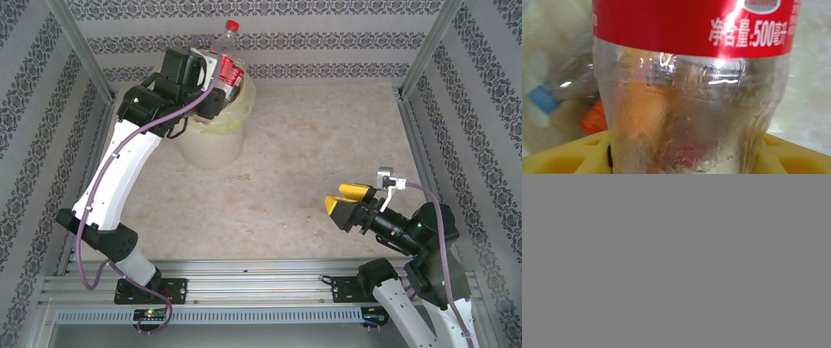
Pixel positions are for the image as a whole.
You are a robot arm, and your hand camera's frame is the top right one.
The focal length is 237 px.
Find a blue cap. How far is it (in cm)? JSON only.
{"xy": [542, 99], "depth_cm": 24.1}
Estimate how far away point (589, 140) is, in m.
0.081
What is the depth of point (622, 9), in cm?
6.1
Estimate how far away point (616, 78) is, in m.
0.066
